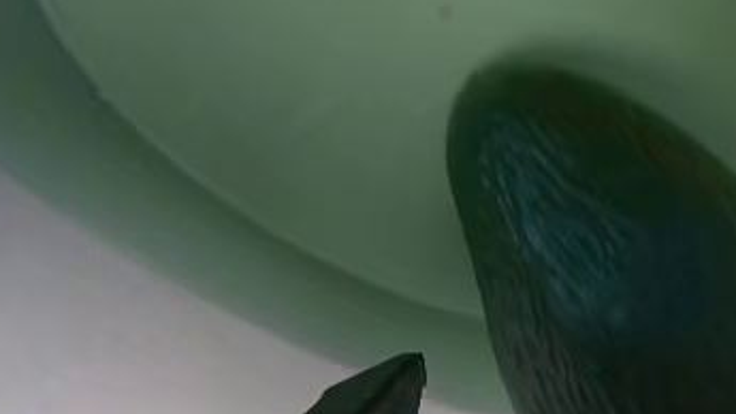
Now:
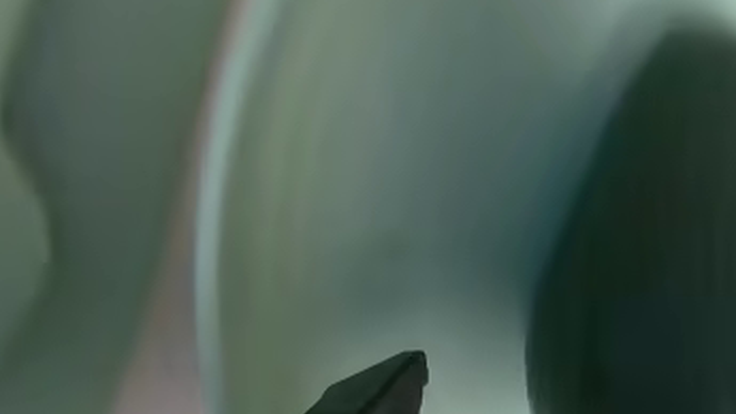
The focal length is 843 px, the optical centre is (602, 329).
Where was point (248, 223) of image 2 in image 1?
out of view
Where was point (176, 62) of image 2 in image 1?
out of view
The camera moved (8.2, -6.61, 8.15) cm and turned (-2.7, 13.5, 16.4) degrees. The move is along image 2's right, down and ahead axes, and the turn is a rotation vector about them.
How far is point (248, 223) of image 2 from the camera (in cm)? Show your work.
Same point in image 1: out of view, so can't triangulate
Depth by eye ≈ 12.8 cm
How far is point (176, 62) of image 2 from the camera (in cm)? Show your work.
Same point in image 1: out of view, so can't triangulate
Depth by eye ≈ 11.9 cm
